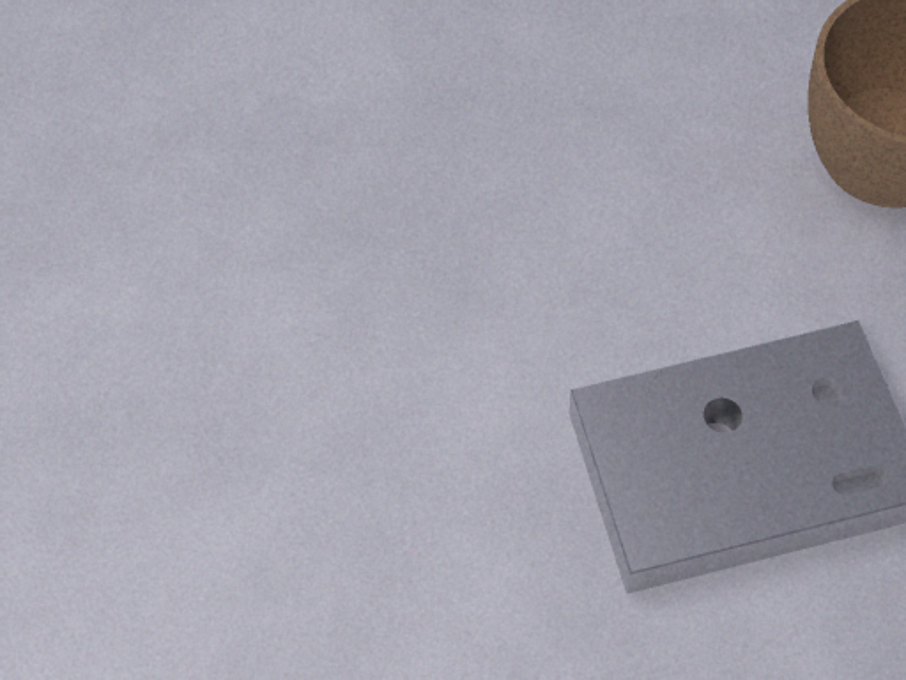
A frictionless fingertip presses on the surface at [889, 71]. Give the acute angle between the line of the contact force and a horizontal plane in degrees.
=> 19
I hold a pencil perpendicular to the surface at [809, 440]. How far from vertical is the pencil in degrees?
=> 0
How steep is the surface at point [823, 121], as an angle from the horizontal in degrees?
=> 86
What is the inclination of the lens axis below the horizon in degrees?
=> 61
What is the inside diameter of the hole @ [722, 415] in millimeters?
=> 10
